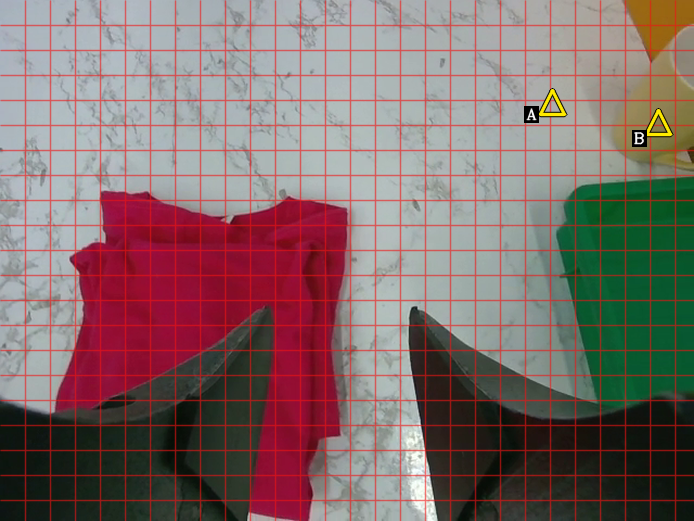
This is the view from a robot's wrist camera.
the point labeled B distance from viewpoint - 14 inches
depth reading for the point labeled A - 17 inches
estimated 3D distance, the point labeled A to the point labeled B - 4 inches
